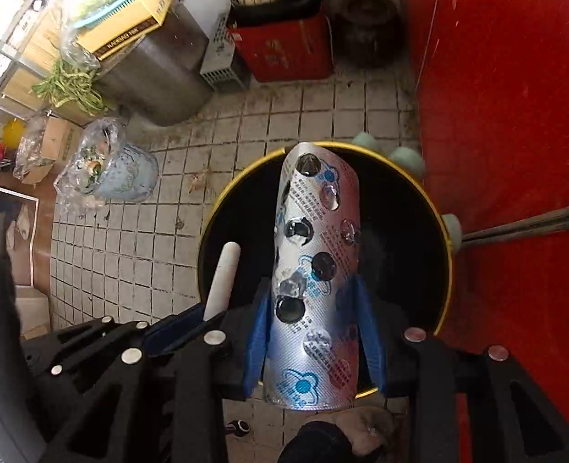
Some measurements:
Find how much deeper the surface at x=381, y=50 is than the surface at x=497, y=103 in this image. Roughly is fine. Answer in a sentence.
The surface at x=381, y=50 is farther by 0.46 metres.
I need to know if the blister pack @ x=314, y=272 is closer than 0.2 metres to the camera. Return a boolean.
True
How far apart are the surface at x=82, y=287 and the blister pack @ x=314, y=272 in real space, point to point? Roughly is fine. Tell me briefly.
~1.29 metres
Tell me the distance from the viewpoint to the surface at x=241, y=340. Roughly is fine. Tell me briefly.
0.08 metres or so.
